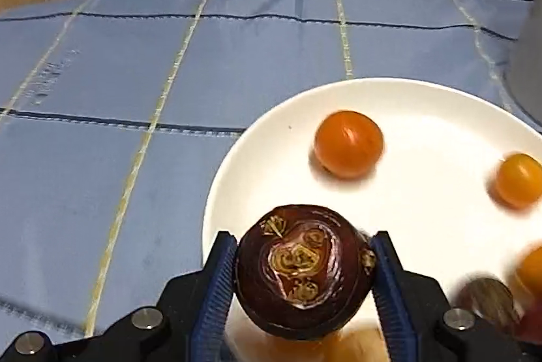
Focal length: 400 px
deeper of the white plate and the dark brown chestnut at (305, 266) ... The white plate.
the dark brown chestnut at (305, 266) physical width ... 3.9 cm.
